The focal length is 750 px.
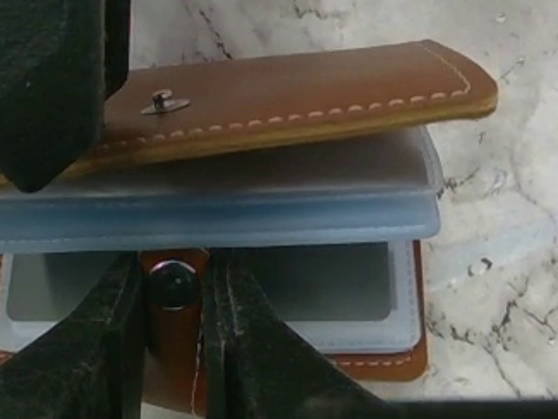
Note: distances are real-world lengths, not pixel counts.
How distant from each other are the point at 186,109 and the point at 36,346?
0.151 ft

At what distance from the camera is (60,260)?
0.16 metres

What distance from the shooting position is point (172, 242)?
0.12 meters

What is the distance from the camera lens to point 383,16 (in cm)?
19.1

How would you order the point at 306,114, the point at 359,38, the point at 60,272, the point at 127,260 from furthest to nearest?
1. the point at 359,38
2. the point at 60,272
3. the point at 127,260
4. the point at 306,114

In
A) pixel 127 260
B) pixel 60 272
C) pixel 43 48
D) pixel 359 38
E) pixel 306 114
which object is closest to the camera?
pixel 43 48

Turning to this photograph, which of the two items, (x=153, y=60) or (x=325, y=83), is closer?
(x=325, y=83)

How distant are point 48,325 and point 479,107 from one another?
3.98 inches

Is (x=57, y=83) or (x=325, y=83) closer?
(x=57, y=83)

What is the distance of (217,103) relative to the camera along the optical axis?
0.12m

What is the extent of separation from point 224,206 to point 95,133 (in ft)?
0.12

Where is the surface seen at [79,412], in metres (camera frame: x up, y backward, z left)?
(-0.020, -0.073, 0.020)

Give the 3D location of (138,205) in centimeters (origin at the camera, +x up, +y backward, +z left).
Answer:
(0.1, -12.1, 2.3)

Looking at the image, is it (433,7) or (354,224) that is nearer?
(354,224)

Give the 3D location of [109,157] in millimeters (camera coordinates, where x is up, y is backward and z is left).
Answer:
(8, -110, 26)

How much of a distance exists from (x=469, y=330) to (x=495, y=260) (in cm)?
1.7

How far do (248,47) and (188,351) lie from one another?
87 millimetres

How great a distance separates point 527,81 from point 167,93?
9.7 centimetres

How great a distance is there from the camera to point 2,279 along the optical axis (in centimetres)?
16.5

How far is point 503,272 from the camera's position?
0.18 m

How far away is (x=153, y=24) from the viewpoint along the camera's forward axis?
7.68 inches

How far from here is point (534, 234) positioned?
0.18 metres

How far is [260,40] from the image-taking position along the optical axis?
0.630 ft
